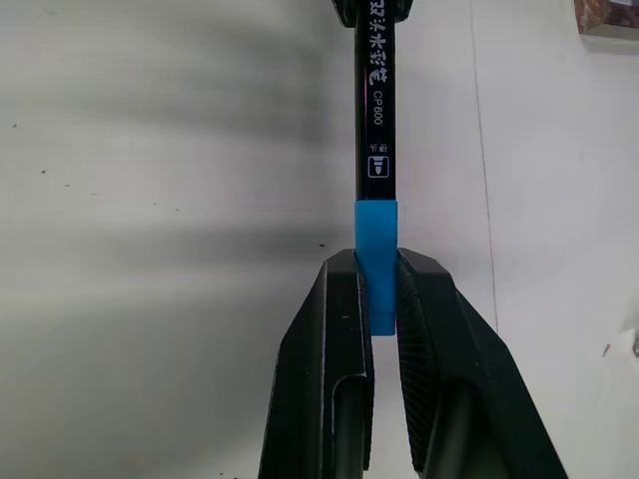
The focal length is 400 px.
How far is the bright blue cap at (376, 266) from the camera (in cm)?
9.8
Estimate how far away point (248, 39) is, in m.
0.158
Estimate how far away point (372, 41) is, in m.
0.102
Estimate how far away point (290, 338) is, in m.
0.069
